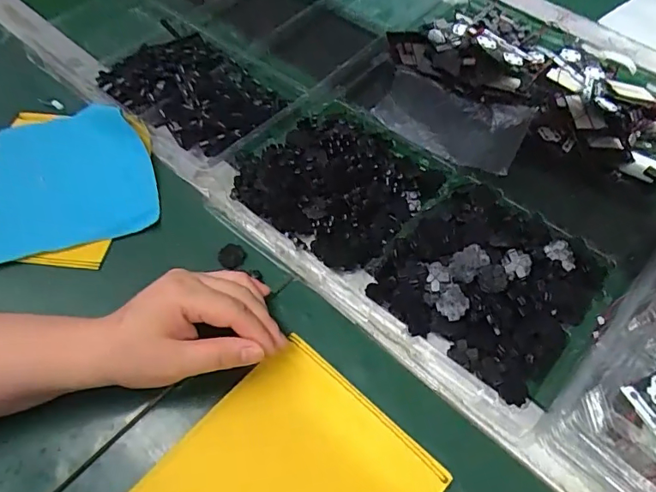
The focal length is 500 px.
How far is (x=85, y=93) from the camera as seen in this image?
1.786ft

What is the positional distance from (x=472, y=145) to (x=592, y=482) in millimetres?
296

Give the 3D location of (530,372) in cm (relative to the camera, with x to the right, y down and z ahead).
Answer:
(14.5, 9.1, 35.1)

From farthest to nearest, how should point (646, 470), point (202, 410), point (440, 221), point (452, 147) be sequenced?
point (452, 147) → point (440, 221) → point (202, 410) → point (646, 470)

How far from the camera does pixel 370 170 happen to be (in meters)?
0.437

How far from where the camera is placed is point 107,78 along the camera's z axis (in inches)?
21.66

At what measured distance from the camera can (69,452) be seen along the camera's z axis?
1.172 feet

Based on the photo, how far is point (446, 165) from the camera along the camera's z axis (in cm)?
46.6

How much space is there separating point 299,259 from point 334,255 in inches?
1.18

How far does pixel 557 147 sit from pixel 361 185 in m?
0.204

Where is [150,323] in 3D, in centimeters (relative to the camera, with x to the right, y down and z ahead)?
(-11.4, 5.0, 33.3)

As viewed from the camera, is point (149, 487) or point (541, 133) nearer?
point (149, 487)

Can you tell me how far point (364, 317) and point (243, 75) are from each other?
0.317 m

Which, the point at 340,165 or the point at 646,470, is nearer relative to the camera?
the point at 646,470

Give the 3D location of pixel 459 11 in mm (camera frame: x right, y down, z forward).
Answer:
(163, -291, 614)

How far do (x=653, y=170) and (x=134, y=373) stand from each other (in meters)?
0.485

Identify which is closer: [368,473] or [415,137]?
[368,473]

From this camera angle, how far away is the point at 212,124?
1.631ft

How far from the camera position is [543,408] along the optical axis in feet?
1.123

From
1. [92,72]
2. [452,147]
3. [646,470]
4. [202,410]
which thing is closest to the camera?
[646,470]

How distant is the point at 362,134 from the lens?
1.558 ft

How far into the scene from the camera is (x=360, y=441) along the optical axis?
13.39 inches

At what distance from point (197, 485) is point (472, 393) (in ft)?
0.646
